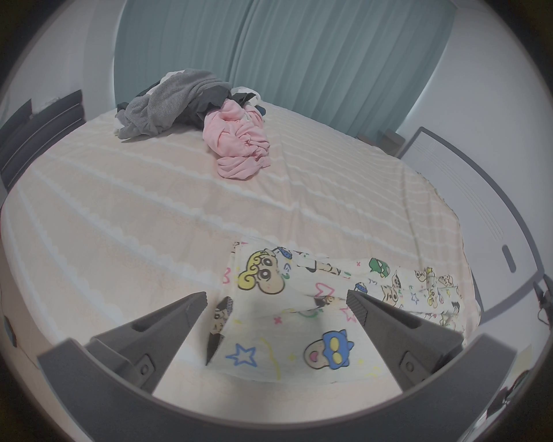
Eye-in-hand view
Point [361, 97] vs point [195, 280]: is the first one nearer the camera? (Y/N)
N
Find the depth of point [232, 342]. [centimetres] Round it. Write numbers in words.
Ten centimetres
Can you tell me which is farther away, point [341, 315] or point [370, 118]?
Point [370, 118]
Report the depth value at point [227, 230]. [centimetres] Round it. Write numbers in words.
Nineteen centimetres
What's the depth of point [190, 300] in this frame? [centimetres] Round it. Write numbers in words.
Seven centimetres
